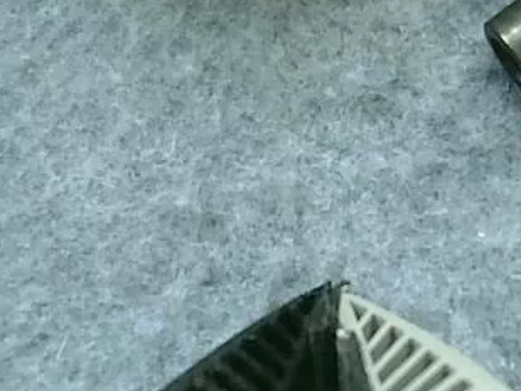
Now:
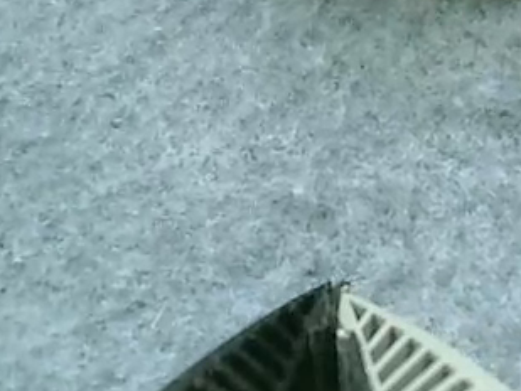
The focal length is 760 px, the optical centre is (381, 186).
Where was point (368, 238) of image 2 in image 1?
[259, 240]
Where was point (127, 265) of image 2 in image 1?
[25, 299]
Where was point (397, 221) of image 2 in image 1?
[284, 219]
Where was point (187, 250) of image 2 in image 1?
[83, 276]
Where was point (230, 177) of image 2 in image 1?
[116, 197]
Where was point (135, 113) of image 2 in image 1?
[15, 145]
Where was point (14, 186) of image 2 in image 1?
out of view
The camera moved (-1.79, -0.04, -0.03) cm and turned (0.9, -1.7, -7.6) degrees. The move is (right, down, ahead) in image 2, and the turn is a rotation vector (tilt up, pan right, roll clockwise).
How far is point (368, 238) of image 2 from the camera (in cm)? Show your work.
In image 1: (259, 240)
Lens distortion: small
Corrected for the turn = (259, 240) rotated by (-0.9, 1.7, 7.6) degrees = (275, 237)
Parallax in x = 275 - 368 = -93 px
Pixels from centre = 275 - 381 = -106 px
Depth = (focal length * move right - pixels from centre * move ahead) / parallax = (760 * (-1.79) - (-106) * (-0.03)) / (-93) = (-1360.4 - 3.18) / (-93) = -1363.58 / (-93) = 14.7 cm
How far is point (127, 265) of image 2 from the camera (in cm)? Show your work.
In image 1: (25, 299)
Lens distortion: small
Corrected for the turn = (25, 299) rotated by (-0.9, 1.7, 7.6) degrees = (39, 263)
Parallax in x = 39 - 127 = -88 px
Pixels from centre = 39 - 381 = -342 px
Depth = (focal length * move right - pixels from centre * move ahead) / parallax = (760 * (-1.79) - (-342) * (-0.03)) / (-88) = (-1360.4 - 10.26) / (-88) = -1370.66 / (-88) = 15.6 cm
